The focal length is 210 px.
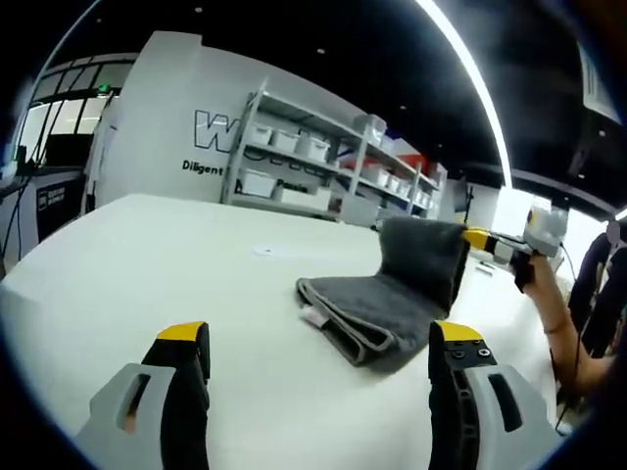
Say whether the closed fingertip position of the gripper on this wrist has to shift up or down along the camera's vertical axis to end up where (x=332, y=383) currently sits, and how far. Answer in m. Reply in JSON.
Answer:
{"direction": "down", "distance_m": 0.074}

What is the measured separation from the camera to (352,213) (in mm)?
2517

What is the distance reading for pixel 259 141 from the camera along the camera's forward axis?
2015mm

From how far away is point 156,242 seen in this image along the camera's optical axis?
0.30 metres

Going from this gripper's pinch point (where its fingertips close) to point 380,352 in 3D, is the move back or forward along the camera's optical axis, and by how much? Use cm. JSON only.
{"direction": "forward", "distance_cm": 3.8}

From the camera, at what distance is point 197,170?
210.1cm

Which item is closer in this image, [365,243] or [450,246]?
[450,246]

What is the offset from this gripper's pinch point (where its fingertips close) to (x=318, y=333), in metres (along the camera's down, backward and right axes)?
(0.058, -0.086, 0.004)

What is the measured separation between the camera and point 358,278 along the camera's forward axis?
0.34 meters

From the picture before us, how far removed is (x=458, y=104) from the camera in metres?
2.17

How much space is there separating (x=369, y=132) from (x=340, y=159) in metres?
0.69

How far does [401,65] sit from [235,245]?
112.22 inches

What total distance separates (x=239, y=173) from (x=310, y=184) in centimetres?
115.6

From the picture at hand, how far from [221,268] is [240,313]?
114 millimetres

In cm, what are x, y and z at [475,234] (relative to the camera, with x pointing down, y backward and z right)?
(0.0, -25.2, 24.2)

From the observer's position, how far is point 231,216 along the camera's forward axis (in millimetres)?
686

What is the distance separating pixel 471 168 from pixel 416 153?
1786mm

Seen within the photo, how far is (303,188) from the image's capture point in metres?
2.99

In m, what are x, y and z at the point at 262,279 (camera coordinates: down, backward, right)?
(0.068, -0.304, -0.085)

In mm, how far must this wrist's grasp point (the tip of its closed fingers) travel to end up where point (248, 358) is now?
82

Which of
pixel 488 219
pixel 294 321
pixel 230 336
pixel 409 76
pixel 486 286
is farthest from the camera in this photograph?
pixel 488 219

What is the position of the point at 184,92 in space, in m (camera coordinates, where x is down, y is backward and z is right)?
(-1.669, -1.632, -1.565)

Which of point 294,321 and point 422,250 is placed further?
point 422,250

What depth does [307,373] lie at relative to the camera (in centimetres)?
14.8

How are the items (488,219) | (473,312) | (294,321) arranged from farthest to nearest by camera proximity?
1. (488,219)
2. (473,312)
3. (294,321)

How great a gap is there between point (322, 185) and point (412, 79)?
2147mm

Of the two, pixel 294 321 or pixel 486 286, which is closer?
pixel 294 321
